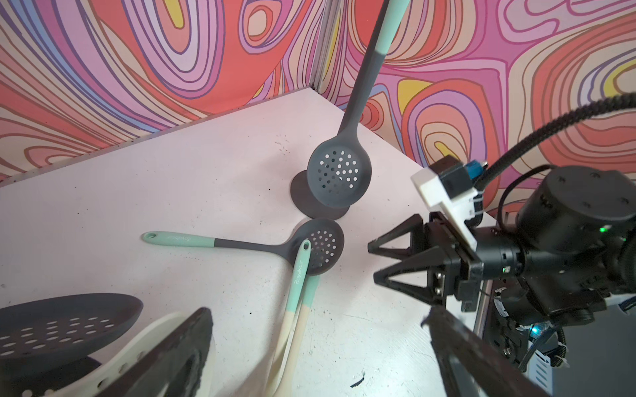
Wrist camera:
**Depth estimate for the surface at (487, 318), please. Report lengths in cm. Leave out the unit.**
41.1

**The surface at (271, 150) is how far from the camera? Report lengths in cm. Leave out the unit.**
55.4

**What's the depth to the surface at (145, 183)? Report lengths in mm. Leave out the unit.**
409

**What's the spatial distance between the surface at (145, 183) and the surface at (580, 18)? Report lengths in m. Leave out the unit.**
0.866

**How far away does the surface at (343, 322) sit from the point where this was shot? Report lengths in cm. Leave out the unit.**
35.1

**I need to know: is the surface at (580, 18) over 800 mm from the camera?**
No

